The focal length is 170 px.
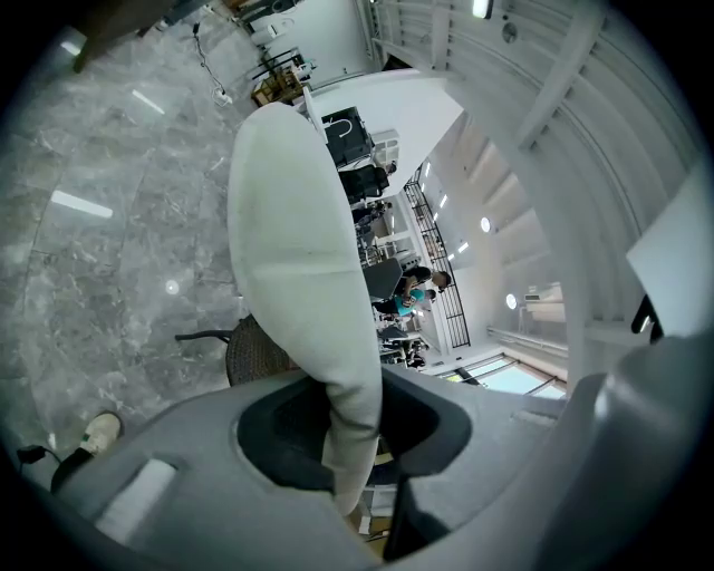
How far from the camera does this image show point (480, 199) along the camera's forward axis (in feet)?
18.162

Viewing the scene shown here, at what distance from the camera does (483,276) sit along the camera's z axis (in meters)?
5.635

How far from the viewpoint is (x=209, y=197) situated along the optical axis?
2.988 feet

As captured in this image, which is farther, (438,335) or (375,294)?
(438,335)

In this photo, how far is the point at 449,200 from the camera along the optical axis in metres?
5.834

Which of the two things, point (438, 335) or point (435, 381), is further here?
point (438, 335)

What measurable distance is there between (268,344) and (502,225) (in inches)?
313.50

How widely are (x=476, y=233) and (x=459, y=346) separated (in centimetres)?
446.9

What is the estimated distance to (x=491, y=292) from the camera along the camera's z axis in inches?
215.15

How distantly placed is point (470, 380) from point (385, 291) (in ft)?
16.029

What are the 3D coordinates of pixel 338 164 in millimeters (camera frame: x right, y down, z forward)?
(-219, -1684, 2075)

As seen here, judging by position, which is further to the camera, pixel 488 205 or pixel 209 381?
pixel 488 205

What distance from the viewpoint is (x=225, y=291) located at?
96.9cm

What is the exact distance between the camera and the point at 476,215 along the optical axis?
5.640 meters

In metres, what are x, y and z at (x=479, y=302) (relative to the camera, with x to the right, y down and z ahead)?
(4.818, 0.720, 5.631)

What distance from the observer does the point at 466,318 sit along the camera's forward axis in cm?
570.0

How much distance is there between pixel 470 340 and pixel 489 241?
13.006ft
